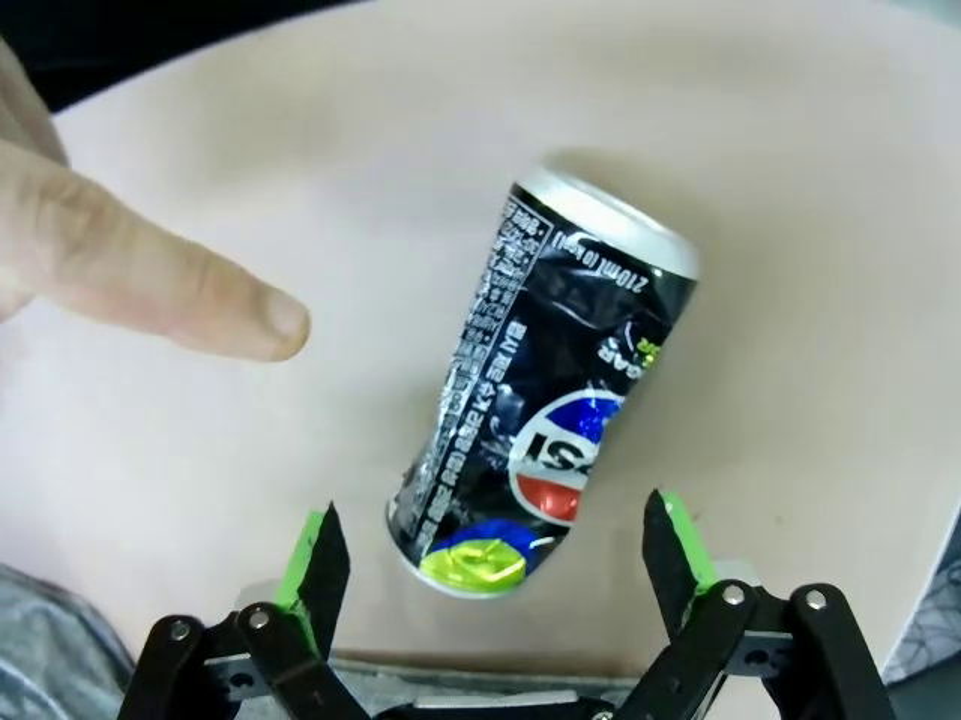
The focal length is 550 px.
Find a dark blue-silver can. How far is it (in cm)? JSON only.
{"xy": [556, 390], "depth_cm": 12.7}
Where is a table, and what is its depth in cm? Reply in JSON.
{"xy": [841, 210], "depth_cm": 13.8}
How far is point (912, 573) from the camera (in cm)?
17.8
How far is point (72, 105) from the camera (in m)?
0.16
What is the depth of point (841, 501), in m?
0.17
